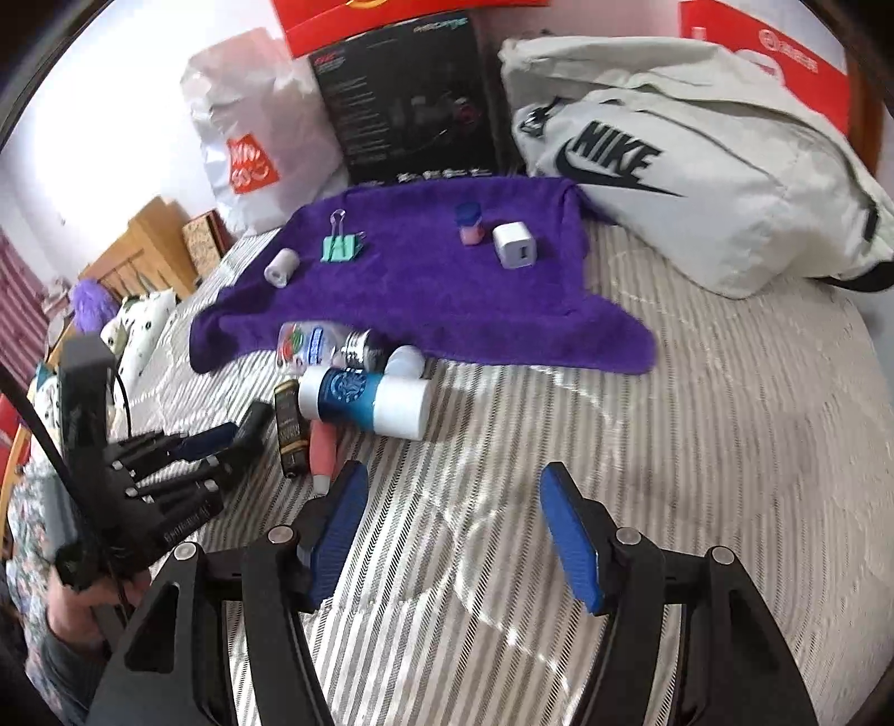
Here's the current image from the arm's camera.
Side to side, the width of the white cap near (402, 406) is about 3.0 centimetres.
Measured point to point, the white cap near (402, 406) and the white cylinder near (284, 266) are 24.0 centimetres apart.
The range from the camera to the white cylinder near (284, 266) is 31.2 centimetres.
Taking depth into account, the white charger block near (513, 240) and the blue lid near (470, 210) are 5.9 centimetres apart.
